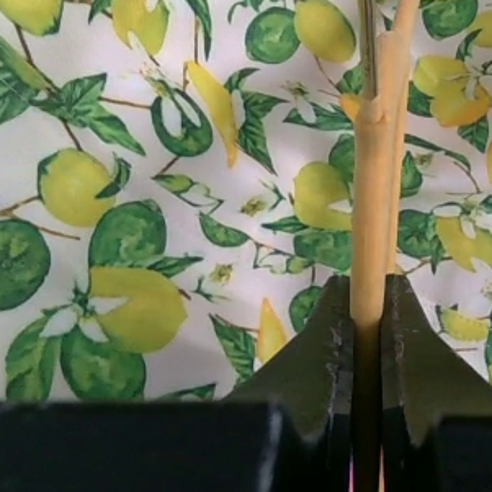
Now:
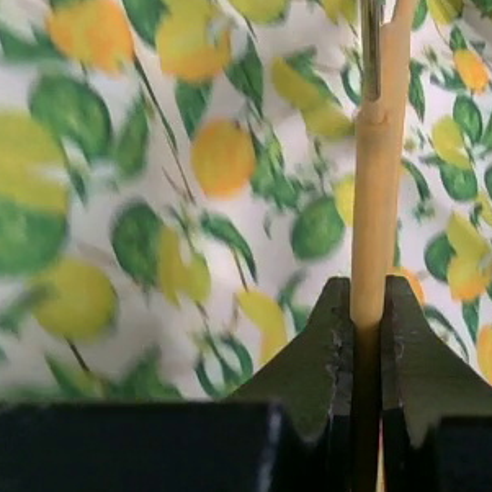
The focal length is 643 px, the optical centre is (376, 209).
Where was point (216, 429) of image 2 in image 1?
on the gripper
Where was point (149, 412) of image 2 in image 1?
on the gripper
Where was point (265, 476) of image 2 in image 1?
on the gripper
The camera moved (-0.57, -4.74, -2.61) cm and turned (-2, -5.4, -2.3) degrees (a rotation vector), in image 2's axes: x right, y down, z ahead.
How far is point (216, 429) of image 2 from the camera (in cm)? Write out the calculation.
In image 1: it moves with the camera, so can't triangulate
Depth ≈ 3.4 cm
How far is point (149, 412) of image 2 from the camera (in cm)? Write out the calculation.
In image 1: it moves with the camera, so can't triangulate
Depth ≈ 3.5 cm
